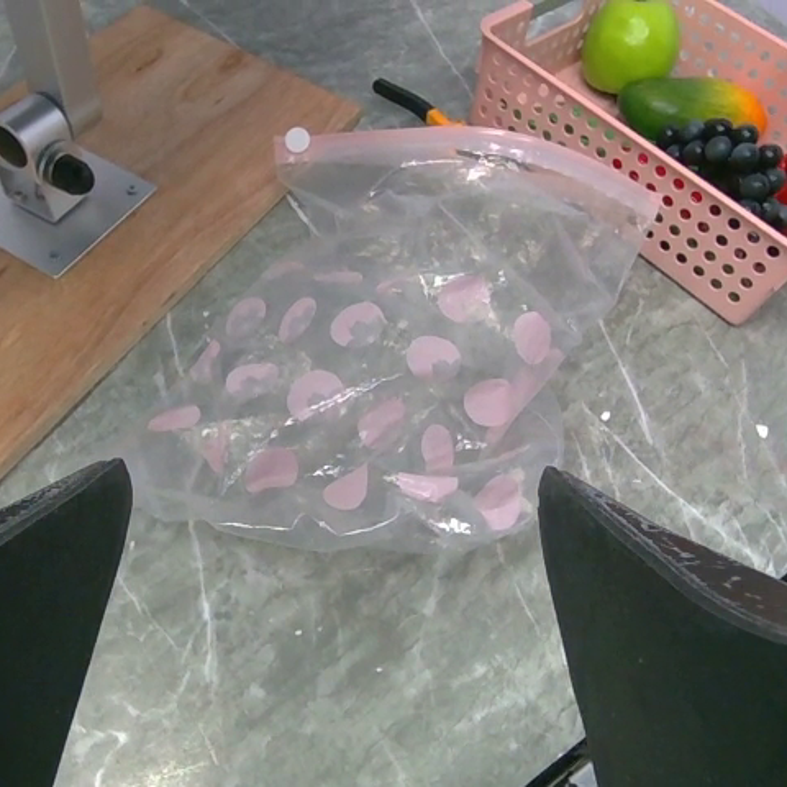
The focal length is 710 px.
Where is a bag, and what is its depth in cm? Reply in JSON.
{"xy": [356, 425], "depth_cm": 32.4}
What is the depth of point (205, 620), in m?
0.357
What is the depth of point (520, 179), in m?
0.394
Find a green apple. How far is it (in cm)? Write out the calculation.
Location: (632, 33)
Edges: (584, 46), (677, 46)
Apparent size = 677 − 584 = 93 px
Actual size ≈ 7.4 cm
Distance = focal length × actual size / apparent size = 710 × 7.4 / 93 = 56.5 cm
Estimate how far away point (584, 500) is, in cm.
12.2
